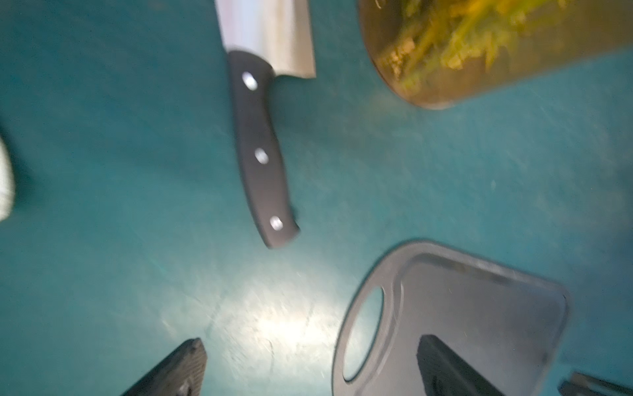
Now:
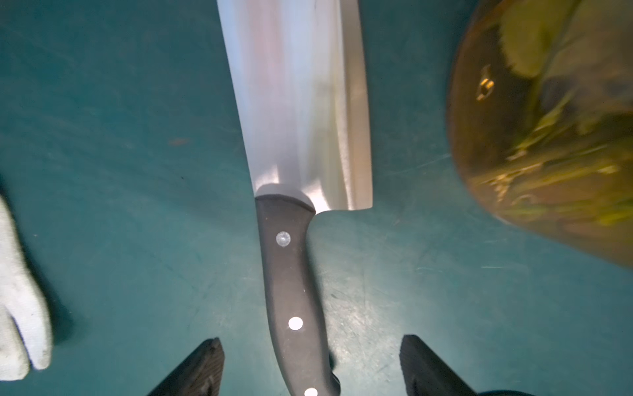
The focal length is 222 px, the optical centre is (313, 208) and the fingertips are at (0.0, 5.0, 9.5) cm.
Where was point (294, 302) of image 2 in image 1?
[259, 137]
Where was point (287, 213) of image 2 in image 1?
[251, 60]
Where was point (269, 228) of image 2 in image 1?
[236, 71]
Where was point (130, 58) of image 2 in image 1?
out of view
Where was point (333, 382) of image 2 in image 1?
[294, 224]
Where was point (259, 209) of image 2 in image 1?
[230, 60]
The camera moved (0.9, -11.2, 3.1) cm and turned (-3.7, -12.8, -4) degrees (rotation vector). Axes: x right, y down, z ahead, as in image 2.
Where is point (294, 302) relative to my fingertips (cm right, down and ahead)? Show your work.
Match in image 1: (259, 137)
Lens distortion: small
With the camera's turn undone = (259, 137) rotated by (3.7, 12.8, 4) degrees = (314, 121)
Parallax in y = 121 − 302 = -181 px
Pixels from centre = 121 − 208 = -87 px
Depth = (focal length × move down − pixels from centre × move ahead) ÷ parallax = (222 × (-11.2) − (-87) × 3.1) ÷ (-181) = (-2486.4 − (-269.7)) ÷ (-181) = -2216.7 ÷ (-181) = 12.2 cm
Right of the camera ≈ -1.0 cm
Down from the camera ≈ 4.9 cm
Offset = (right, down, depth) − fingertips = (-1.0, 4.9, 12.2) − (0.0, 5.0, 9.5) = (-1.0, -0.1, 2.7) cm
If I closed now, would that point be between the fingertips? no
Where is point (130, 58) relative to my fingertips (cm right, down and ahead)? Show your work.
Match in image 1: out of view, so can't triangulate
Depth ≈ 11.8 cm
Right of the camera ≈ -9.8 cm
Down from the camera ≈ -7.5 cm
Offset = (right, down, depth) − fingertips = (-9.8, -7.5, 11.8) − (0.0, 5.0, 9.5) = (-9.8, -12.5, 2.3) cm
If I closed now, would that point be between the fingertips? no
